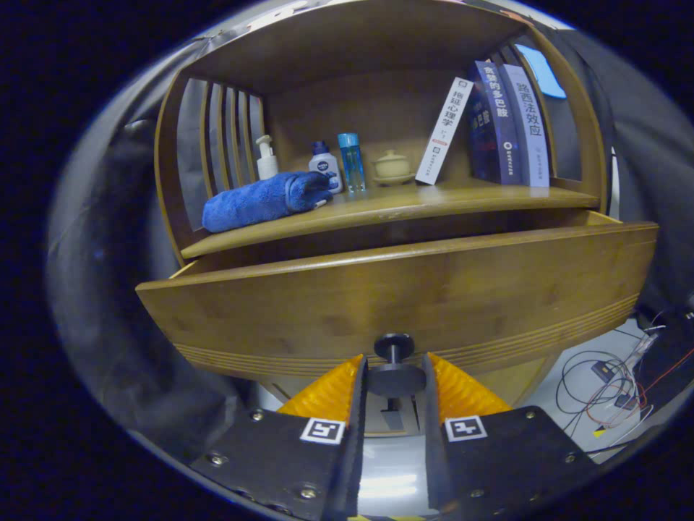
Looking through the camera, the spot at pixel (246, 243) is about 24 centimetres away.
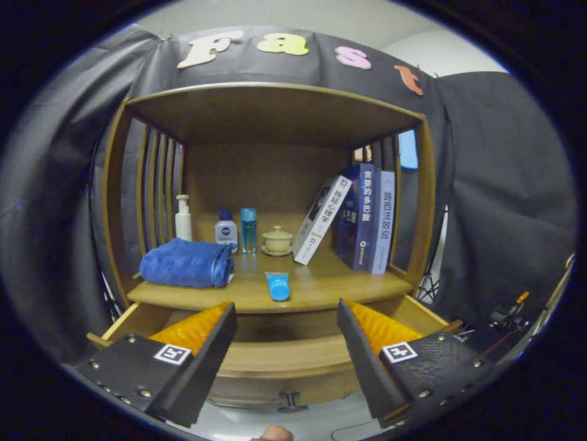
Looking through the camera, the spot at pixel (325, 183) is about 60 centimetres away.
